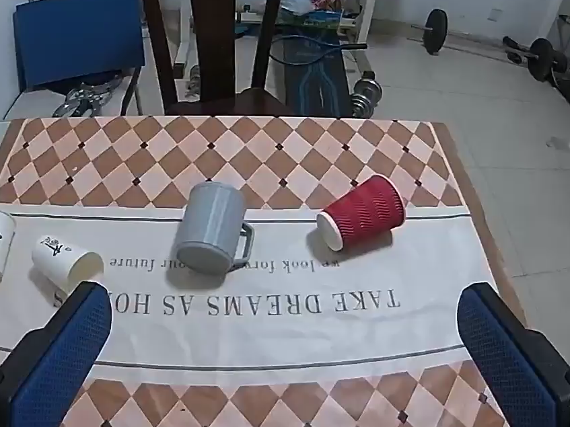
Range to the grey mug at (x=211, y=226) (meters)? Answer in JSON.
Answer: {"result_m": 0.505}
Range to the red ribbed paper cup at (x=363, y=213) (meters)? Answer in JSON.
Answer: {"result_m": 0.557}
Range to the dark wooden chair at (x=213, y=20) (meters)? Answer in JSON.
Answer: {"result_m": 1.132}
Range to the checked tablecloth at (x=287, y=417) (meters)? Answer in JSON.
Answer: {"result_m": 0.419}
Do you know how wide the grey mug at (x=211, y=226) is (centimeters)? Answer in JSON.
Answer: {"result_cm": 7.9}
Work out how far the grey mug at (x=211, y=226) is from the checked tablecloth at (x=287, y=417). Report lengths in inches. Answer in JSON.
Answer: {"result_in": 9.9}
